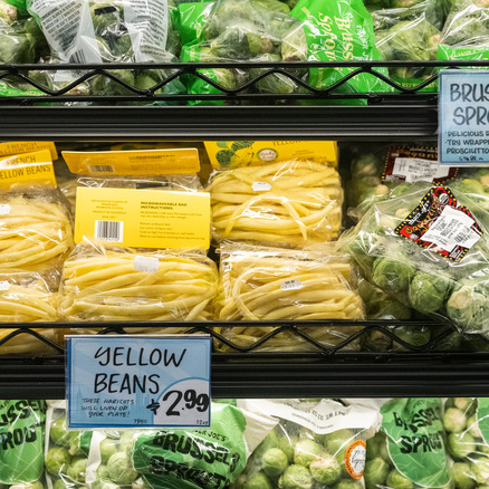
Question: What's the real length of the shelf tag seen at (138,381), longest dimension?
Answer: Approximately 5.4 inches.

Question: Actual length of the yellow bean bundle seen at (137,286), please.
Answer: Approximately 6.2 inches.

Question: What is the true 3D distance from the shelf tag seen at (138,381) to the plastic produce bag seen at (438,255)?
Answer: Approximately 12.8 inches.

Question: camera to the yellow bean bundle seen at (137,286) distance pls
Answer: Approximately 38.5 inches.

